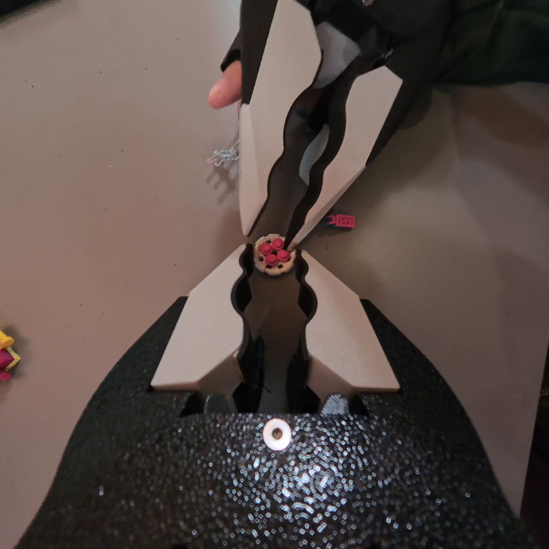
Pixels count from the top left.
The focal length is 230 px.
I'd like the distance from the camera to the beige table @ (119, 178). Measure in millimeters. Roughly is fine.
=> 170 millimetres
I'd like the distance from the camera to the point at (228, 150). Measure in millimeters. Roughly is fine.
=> 180 millimetres
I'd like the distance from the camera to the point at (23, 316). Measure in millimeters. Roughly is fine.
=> 136 millimetres
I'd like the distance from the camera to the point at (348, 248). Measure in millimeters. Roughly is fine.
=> 160 millimetres
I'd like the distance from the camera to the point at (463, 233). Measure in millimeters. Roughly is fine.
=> 167 millimetres
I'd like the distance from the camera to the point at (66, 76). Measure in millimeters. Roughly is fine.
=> 199 millimetres
